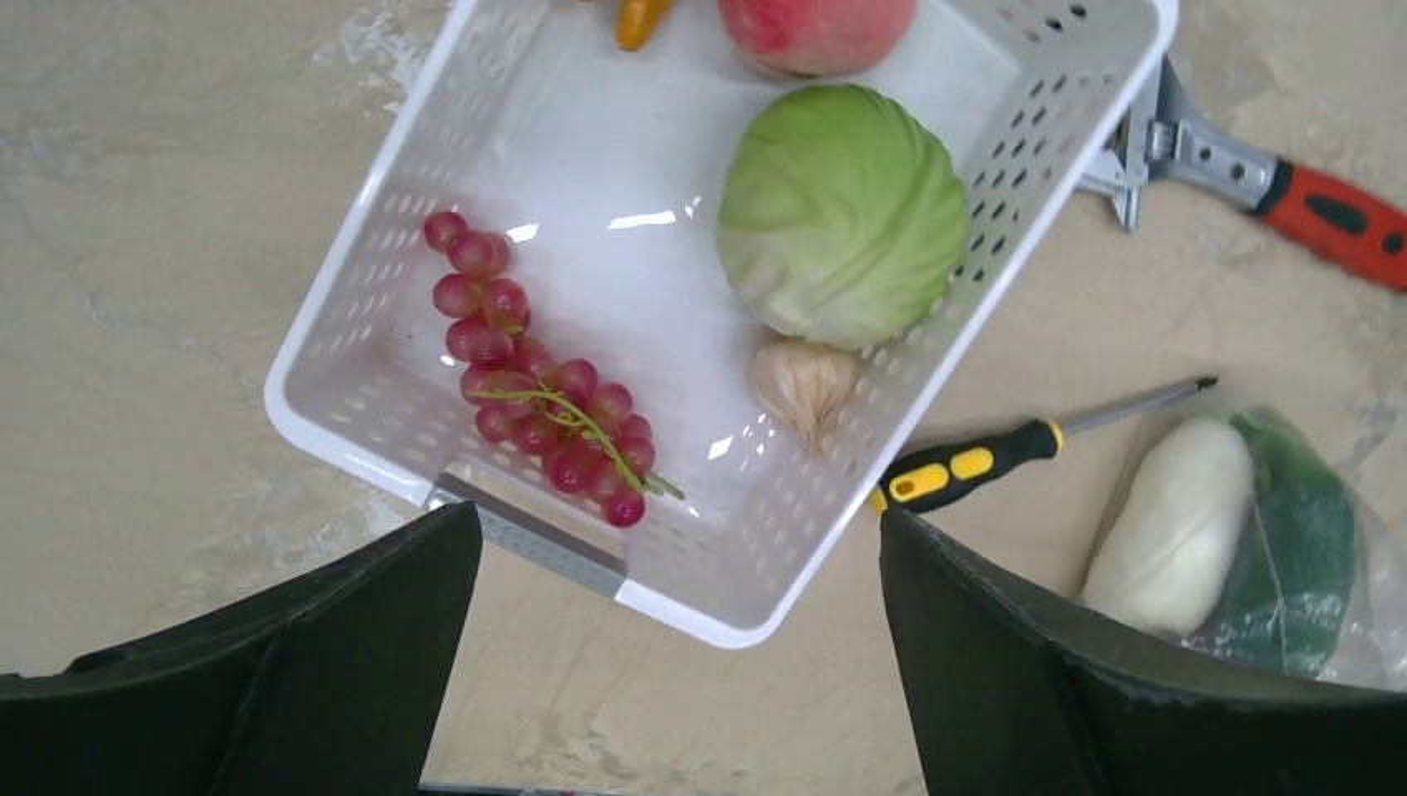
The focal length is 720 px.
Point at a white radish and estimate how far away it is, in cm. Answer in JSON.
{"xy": [1172, 528], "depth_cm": 35.7}
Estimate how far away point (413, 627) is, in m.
0.114
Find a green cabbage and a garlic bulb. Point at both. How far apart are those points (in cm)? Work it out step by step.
Green cabbage: pixel (843, 211), depth ≈ 24.5 cm
Garlic bulb: pixel (803, 382), depth ≈ 30.2 cm
Offset in the image plane ≈ 5.7 cm
Depth offset = 30.2 - 24.5 = 5.7 cm
Straight-line distance = sqrt(offset in the image plane^2 + depth offset^2) = sqrt(5.7^2 + 5.7^2) = 8.1 cm
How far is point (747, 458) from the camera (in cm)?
35.9
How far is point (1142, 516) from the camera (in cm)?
37.2
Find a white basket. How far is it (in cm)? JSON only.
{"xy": [332, 448], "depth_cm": 24.9}
